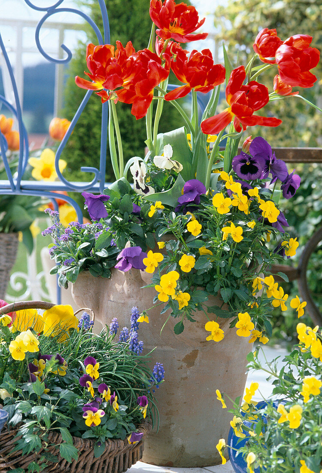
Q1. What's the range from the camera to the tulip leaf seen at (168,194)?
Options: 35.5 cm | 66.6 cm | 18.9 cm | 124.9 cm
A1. 124.9 cm

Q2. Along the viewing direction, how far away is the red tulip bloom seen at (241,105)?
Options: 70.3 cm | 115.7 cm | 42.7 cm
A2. 115.7 cm

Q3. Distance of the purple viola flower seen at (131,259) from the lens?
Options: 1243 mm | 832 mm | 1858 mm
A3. 1243 mm

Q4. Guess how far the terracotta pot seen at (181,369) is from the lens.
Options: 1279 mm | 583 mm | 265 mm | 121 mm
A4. 1279 mm

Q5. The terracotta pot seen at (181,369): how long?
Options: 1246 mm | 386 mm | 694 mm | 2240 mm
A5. 386 mm

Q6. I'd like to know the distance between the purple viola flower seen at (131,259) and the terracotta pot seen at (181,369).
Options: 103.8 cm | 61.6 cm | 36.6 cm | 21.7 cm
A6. 21.7 cm

